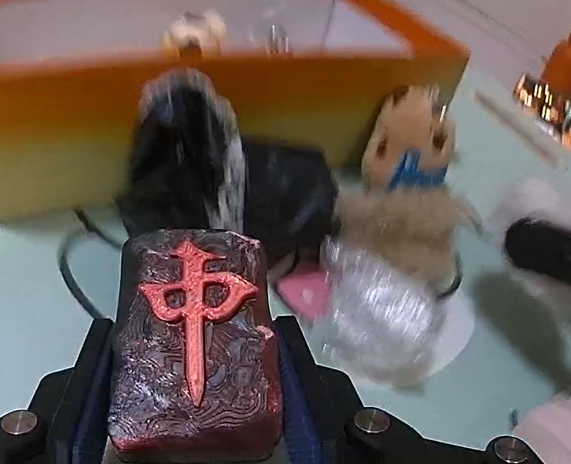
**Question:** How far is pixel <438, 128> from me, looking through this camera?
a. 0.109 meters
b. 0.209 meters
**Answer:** b.

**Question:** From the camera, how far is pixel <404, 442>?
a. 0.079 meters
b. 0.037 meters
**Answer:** a.

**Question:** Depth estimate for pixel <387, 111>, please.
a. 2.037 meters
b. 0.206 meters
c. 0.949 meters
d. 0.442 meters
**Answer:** b.

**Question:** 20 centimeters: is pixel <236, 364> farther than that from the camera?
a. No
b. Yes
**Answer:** a.

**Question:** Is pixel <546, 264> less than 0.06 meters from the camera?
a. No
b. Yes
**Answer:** a.

